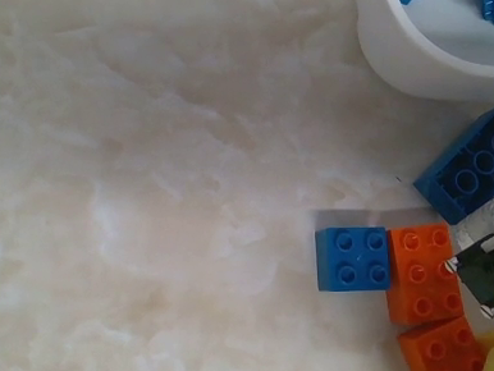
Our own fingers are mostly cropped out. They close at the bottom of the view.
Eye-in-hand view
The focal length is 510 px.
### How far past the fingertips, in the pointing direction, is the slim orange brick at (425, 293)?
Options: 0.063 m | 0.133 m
0.133 m

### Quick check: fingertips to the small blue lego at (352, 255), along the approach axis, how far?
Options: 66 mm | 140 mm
140 mm

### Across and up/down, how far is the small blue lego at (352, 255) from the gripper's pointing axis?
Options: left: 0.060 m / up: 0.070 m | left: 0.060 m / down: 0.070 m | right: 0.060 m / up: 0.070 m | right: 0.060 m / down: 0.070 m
right: 0.060 m / down: 0.070 m

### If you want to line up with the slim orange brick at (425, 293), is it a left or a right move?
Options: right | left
right

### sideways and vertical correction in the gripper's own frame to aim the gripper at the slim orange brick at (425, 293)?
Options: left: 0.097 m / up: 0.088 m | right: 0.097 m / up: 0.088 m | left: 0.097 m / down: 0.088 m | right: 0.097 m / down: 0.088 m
right: 0.097 m / down: 0.088 m

